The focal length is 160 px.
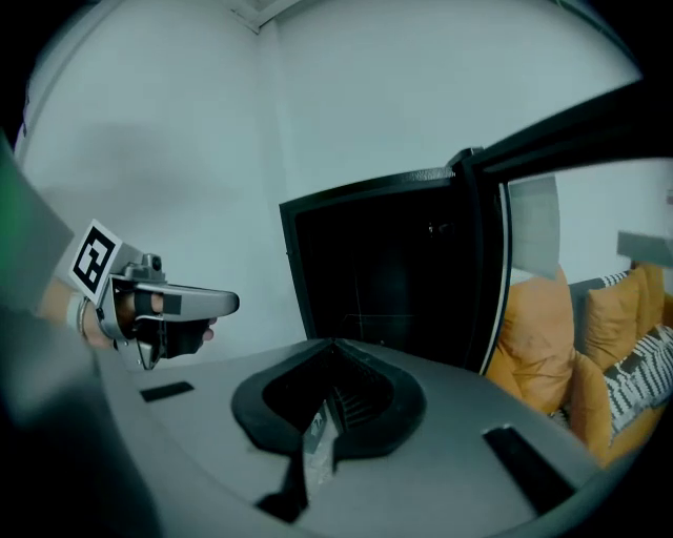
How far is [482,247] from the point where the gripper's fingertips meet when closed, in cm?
22.3

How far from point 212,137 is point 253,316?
0.757 meters

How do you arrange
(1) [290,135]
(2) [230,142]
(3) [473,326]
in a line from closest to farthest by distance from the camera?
(3) [473,326]
(2) [230,142]
(1) [290,135]

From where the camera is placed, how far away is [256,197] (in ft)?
2.134

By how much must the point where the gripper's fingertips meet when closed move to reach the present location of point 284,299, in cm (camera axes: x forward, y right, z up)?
(67.8, -26.1, -13.2)

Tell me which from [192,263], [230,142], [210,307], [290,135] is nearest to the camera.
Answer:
[210,307]

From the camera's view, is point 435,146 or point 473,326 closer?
point 473,326

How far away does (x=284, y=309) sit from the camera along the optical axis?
2.547 feet

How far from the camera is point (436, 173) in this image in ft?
0.670

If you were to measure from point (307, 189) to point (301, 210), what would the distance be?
0.415 meters

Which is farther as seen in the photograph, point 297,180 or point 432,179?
point 297,180

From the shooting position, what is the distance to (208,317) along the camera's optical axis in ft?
0.402

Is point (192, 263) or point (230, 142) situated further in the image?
point (230, 142)

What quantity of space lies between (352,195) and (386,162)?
1.299 feet

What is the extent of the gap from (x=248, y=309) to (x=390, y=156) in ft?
2.684

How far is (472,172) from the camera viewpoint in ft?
0.500

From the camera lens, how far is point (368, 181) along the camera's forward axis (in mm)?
249

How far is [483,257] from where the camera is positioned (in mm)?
167

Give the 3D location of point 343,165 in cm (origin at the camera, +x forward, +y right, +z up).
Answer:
(57.5, 2.8, 39.6)

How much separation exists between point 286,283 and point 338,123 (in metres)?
0.760

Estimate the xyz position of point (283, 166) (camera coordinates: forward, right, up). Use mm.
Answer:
(640, -242, 448)

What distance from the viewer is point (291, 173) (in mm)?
636

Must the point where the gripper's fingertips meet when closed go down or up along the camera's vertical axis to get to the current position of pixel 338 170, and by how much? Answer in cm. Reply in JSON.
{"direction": "up", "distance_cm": 43.3}

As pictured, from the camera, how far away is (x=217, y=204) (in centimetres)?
48.4

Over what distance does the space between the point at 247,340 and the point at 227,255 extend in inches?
13.85

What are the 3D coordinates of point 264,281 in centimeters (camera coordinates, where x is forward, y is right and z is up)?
(68.1, -32.6, -7.7)

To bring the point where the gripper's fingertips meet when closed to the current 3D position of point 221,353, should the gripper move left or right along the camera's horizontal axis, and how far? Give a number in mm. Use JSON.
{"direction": "left", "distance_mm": 410}
